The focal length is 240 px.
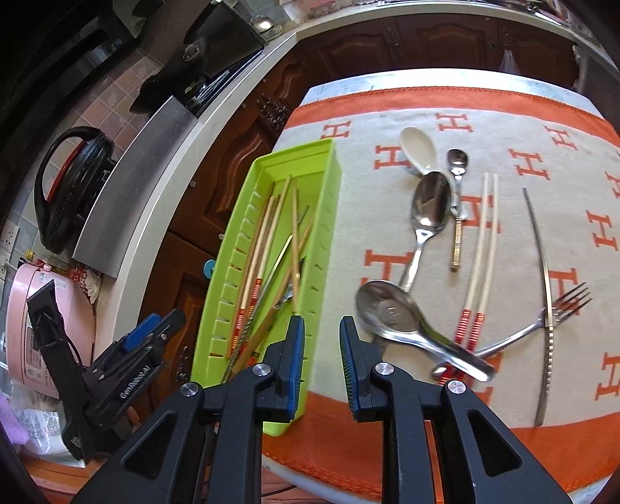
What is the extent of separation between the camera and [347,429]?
17.0 centimetres

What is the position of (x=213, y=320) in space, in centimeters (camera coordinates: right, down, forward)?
(-11.6, 5.8, 23.3)

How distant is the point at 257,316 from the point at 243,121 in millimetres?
450

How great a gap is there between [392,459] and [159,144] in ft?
1.634

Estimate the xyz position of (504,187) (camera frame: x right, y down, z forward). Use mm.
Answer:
(194, -83, 184)

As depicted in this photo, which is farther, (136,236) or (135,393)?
(136,236)

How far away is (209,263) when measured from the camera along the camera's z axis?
0.416m

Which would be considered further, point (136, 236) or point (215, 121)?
point (215, 121)

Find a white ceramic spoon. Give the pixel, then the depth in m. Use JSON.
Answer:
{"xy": [417, 149], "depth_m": 0.226}

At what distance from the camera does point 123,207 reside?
10.95 inches

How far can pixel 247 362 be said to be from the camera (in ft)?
0.751

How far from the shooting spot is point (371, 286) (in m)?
0.188

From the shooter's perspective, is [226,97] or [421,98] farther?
[226,97]

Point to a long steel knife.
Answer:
(549,308)

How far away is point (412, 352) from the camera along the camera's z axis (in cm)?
17.5

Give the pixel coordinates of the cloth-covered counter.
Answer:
[504,128]

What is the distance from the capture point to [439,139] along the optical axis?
0.784 ft

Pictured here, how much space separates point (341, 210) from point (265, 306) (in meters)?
0.134

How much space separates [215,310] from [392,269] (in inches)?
7.37

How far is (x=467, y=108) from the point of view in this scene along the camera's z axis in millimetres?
237
